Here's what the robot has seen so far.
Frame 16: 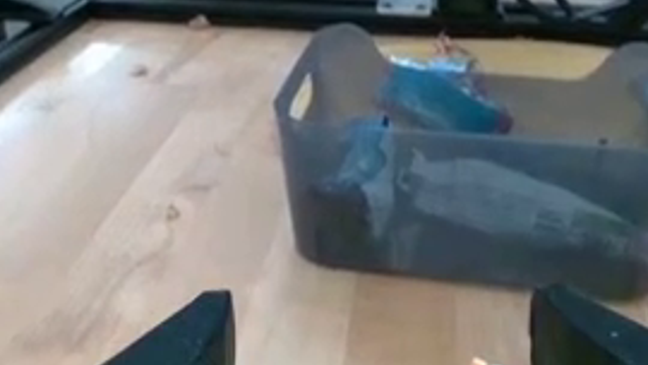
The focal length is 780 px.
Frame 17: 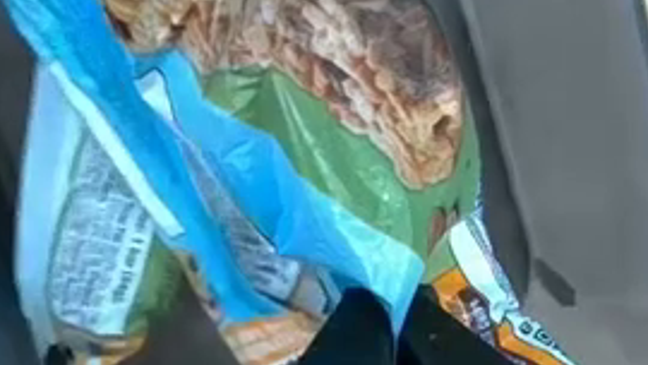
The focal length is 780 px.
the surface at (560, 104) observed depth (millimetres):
208
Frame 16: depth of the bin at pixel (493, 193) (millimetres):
350
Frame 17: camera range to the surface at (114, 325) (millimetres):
190
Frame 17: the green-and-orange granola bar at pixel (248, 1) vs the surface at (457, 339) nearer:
surface at (457, 339)
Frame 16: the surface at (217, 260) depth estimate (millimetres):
401
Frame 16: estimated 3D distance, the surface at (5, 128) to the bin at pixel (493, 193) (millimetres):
355
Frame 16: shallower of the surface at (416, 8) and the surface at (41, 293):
surface at (41, 293)
